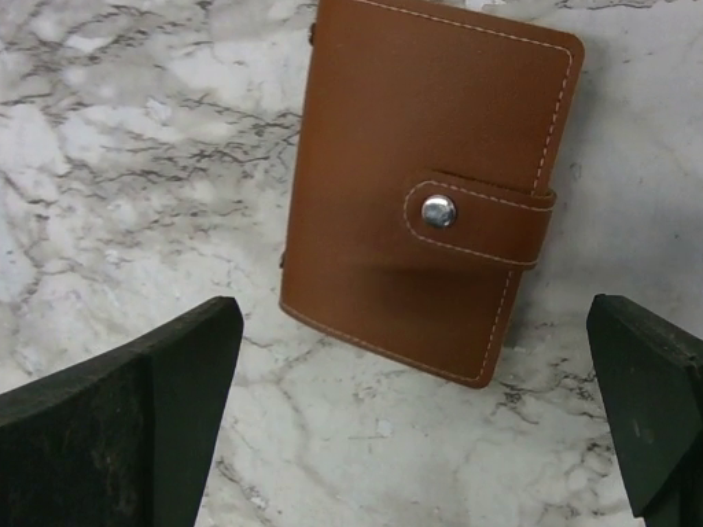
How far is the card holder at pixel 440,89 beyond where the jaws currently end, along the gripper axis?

4.9 cm.

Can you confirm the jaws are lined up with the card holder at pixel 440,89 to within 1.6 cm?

Nope.

